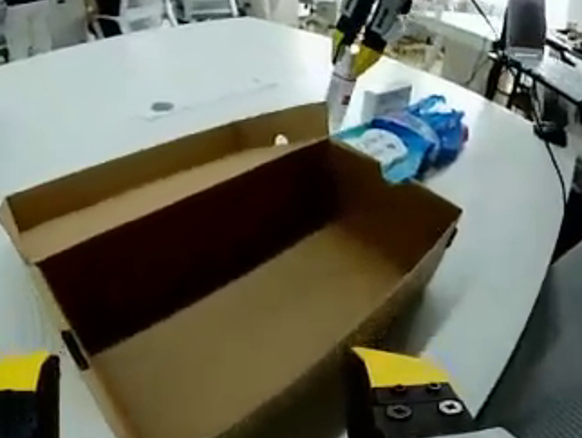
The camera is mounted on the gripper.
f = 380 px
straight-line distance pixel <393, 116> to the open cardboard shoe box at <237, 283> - 36.3 cm
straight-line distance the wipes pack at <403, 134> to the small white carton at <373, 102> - 9.0 cm
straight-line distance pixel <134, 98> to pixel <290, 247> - 43.5 cm
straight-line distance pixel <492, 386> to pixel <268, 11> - 396.5 cm
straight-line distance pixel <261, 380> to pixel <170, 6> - 297.5 cm
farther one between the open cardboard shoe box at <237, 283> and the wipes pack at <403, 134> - the wipes pack
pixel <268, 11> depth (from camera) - 352.3 cm
